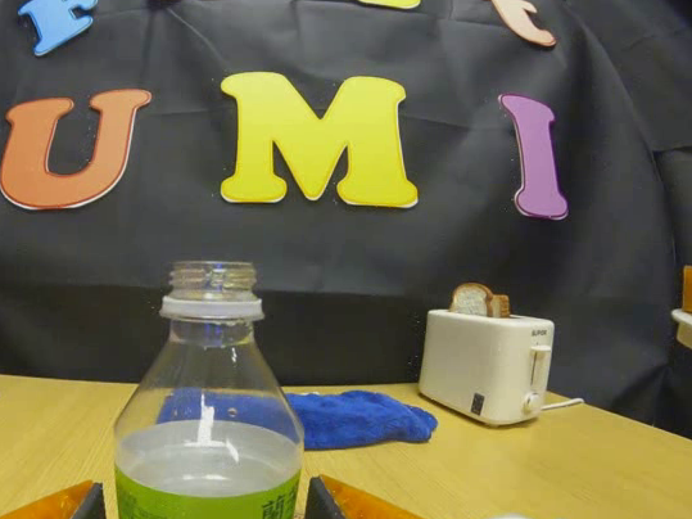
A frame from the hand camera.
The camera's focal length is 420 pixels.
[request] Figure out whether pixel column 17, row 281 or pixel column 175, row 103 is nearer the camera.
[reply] pixel column 17, row 281
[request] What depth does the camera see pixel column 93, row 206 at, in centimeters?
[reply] 53.4
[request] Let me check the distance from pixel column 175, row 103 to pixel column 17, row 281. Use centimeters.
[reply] 43.2
